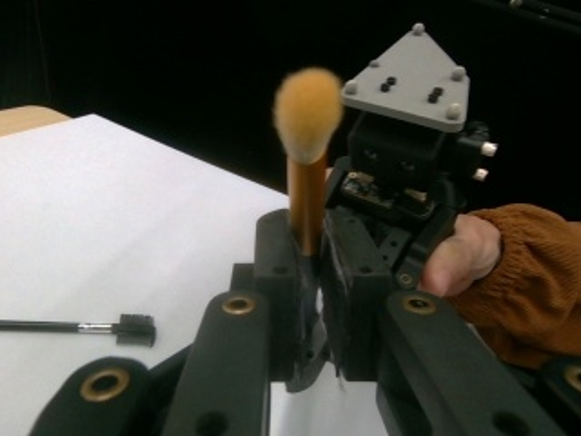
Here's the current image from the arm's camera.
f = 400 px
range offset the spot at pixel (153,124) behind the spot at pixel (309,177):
106.9 cm.
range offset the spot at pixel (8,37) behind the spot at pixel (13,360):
87.3 cm.
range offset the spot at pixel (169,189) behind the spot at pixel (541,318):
16.4 cm.
